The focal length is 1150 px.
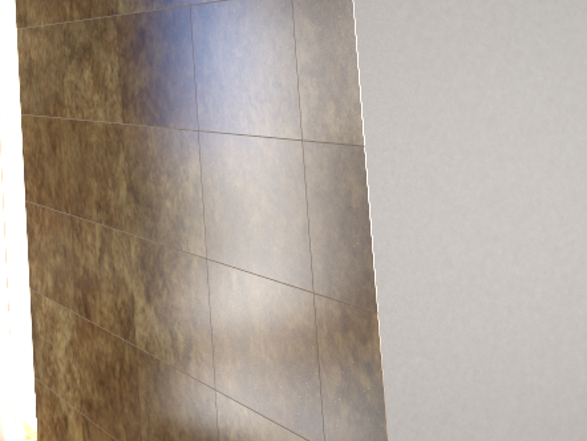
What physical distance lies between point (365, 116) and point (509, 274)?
1.74ft

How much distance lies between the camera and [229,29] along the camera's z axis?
10.0 feet

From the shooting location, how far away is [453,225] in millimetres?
2701

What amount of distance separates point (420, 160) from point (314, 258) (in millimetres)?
373

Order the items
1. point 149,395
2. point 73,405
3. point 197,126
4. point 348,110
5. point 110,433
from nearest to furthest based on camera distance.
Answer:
point 348,110
point 197,126
point 149,395
point 110,433
point 73,405

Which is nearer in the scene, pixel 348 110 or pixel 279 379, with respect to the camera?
pixel 348 110

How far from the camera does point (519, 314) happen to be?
9.23 feet

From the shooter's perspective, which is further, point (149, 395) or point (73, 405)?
point (73, 405)

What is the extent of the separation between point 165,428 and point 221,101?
114 cm

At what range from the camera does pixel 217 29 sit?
3.12 m

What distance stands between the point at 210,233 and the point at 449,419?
90 cm

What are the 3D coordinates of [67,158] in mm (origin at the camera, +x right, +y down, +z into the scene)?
(-847, -225, 4347)

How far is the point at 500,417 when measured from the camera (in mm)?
2808

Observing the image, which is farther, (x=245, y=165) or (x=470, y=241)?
(x=245, y=165)

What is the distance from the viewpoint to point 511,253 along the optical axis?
2.79 m

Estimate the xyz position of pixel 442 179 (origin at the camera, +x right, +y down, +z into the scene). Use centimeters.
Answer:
(34, -9, 267)

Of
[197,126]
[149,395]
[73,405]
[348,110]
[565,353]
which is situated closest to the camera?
[348,110]

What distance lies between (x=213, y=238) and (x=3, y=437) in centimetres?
239

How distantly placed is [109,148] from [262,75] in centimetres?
116

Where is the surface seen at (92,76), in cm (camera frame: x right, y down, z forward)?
(-71, -49, 402)

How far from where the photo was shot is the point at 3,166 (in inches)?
227

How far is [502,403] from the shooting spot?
111 inches

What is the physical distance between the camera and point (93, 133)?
160 inches
